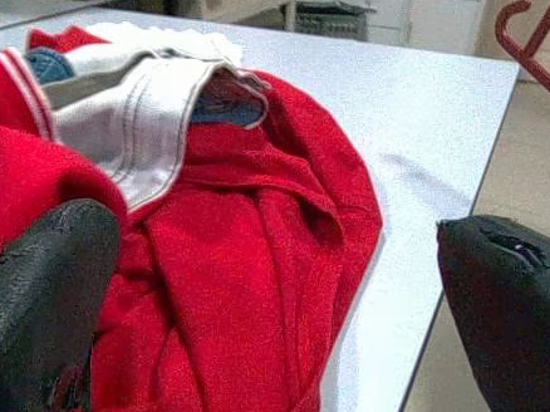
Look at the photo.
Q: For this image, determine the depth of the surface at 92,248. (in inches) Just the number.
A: 3.3
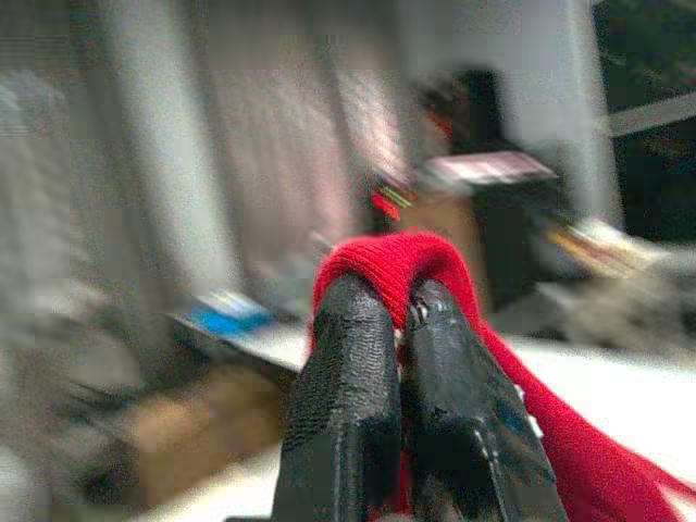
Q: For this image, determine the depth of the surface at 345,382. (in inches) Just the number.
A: 2.4
